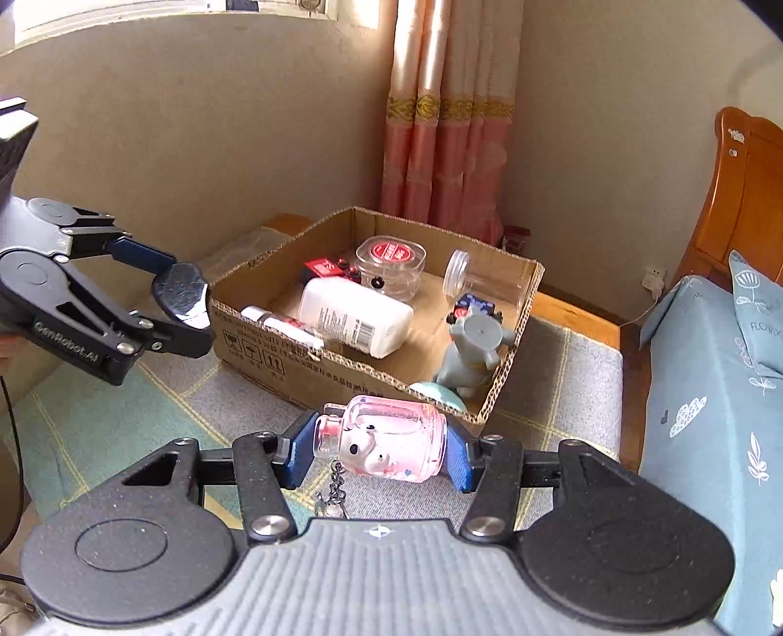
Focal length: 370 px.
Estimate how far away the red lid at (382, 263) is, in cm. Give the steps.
Actual size ≈ 7.6 cm
Endpoints: (354, 254), (421, 276)
Apparent size = √((421 − 354)² + (276 − 254)²) = 71 px
Depth = focal length × actual size ÷ apparent size = 370 × 7.6 ÷ 71 = 39.6 cm
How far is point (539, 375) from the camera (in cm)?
34.7
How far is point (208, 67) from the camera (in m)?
0.340
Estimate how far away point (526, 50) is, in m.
0.884
